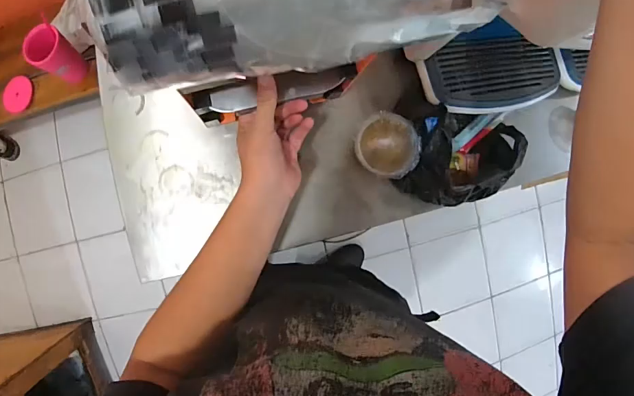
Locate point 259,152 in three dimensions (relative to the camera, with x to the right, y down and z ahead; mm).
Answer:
(-61, -47, 440)

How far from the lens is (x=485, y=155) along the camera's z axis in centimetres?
68.2

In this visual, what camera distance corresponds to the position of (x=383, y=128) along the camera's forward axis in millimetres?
587

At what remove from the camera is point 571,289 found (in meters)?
0.246

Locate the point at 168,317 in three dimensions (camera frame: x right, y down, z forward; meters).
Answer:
(-0.155, 0.123, 0.408)

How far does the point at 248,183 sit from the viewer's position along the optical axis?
1.446ft

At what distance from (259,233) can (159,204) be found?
28.1cm

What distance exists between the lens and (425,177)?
0.644m

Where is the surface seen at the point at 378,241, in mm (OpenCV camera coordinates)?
(220, 157, 1511)

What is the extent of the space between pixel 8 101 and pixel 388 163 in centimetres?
106.1

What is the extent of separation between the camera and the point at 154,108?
2.083 ft

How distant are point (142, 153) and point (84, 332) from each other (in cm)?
105.9

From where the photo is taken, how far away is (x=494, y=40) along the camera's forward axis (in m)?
0.604

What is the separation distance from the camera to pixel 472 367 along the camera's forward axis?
0.295m

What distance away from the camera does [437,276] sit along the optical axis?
1560mm
